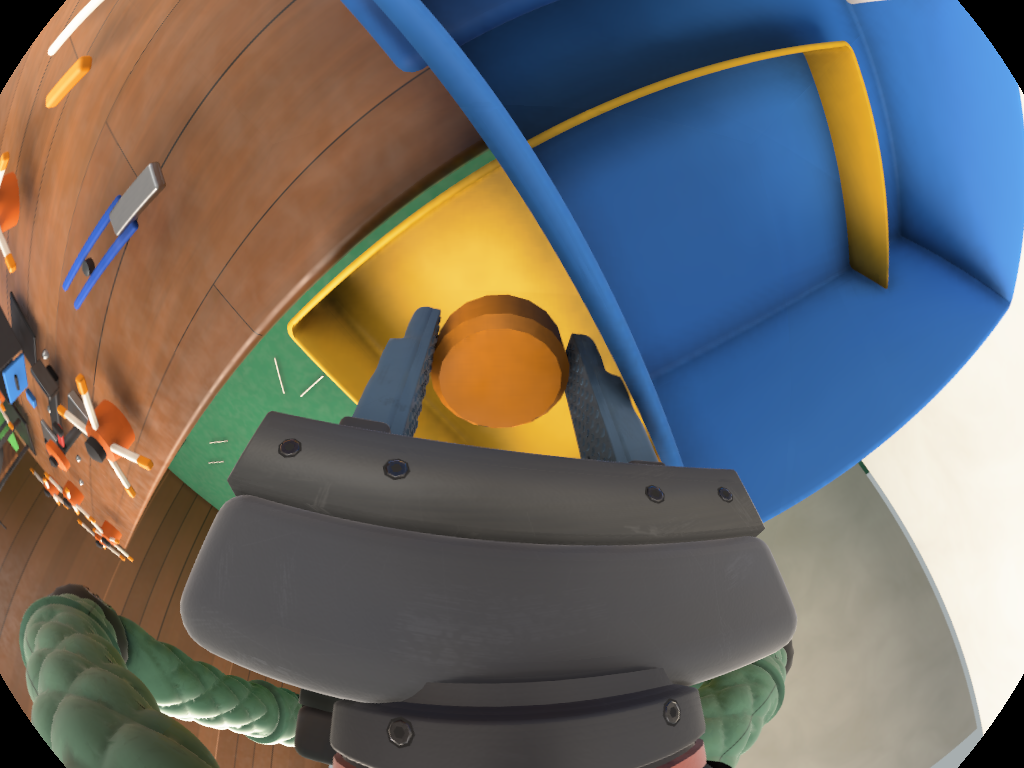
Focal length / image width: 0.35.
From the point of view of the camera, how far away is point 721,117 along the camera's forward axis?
17.8 cm

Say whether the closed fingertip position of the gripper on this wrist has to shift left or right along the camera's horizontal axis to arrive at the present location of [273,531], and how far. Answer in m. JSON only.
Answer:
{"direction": "left", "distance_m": 0.032}

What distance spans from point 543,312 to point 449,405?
54 mm

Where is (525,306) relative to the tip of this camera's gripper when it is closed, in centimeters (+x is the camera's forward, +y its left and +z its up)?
(-1.7, -0.9, 1.1)

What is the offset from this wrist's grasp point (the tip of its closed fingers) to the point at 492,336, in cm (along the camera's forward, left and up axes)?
(-2.6, 0.3, -0.2)

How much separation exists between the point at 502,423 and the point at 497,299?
0.171ft

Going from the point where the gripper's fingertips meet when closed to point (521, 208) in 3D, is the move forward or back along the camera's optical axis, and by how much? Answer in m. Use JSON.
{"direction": "forward", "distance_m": 0.083}

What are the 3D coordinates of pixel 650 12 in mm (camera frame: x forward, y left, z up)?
(133, -96, 256)

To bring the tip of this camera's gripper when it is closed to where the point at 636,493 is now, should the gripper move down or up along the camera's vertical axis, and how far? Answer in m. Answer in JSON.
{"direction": "down", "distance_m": 0.041}

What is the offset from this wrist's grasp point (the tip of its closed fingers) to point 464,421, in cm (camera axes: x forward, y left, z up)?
(20.1, 4.4, -5.6)

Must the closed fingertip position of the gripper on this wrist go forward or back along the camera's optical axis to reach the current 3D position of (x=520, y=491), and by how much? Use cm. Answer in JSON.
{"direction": "back", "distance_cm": 9.1}

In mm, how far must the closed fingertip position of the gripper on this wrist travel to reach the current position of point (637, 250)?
161

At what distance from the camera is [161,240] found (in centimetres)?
21.8

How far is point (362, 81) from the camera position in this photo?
6.98 inches

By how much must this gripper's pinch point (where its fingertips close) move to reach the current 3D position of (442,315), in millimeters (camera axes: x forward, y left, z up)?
(132, 53, 37)

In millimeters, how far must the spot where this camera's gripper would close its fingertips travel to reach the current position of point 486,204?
137

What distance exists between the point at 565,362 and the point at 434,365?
0.167ft

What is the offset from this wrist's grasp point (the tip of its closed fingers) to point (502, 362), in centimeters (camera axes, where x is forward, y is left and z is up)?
(-1.9, 0.0, -1.1)

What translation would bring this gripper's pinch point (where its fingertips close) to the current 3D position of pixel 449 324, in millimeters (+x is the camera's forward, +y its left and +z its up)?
(-17, 20, 4)

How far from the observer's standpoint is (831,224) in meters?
0.218
